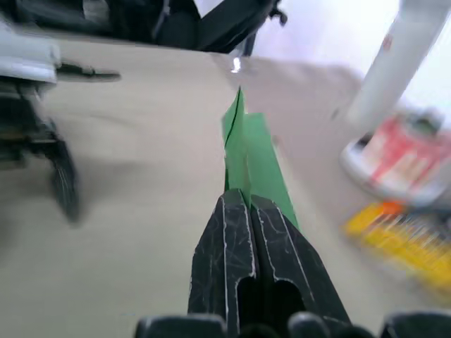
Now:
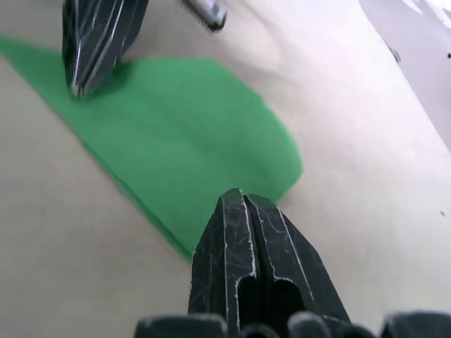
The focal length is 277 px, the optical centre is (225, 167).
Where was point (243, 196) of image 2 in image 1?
on the gripper
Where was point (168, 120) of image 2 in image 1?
out of view
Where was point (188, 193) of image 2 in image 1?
out of view
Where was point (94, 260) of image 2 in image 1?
out of view
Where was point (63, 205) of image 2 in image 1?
out of view
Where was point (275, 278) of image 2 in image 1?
on the gripper
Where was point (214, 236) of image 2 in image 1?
on the gripper
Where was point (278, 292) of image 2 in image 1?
on the gripper
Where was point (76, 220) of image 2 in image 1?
out of view
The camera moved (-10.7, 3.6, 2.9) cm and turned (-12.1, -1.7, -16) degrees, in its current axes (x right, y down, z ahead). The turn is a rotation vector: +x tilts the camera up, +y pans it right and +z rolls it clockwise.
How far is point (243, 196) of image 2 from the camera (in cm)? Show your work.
Same point in image 1: it moves with the camera, so can't triangulate
Depth by eye ~ 9.8 cm
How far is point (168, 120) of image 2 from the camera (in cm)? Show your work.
Same point in image 1: out of view, so can't triangulate
Depth by eye ~ 11.8 cm
